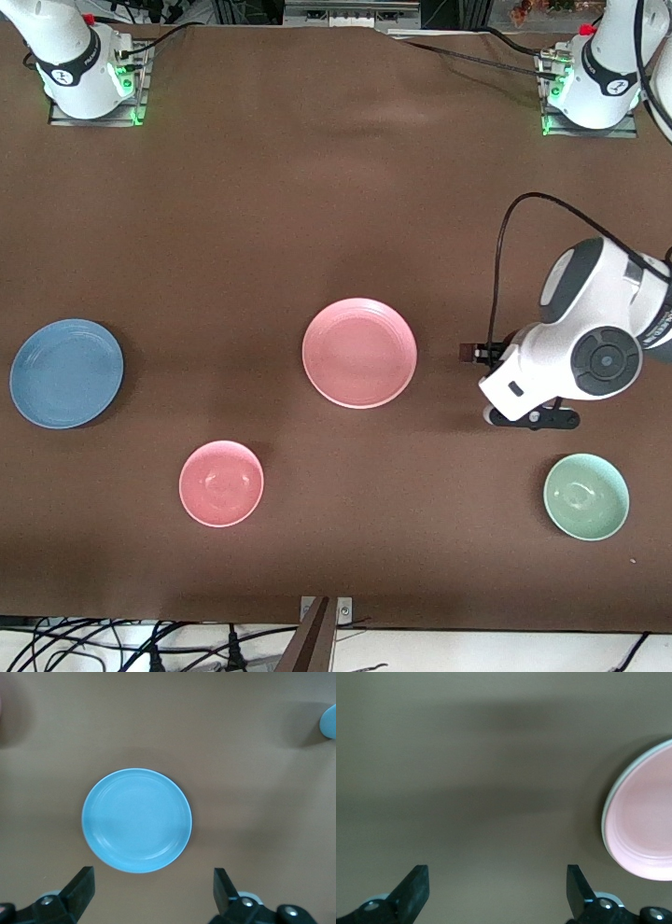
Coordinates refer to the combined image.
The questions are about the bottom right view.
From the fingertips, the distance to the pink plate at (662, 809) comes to 248 millimetres.
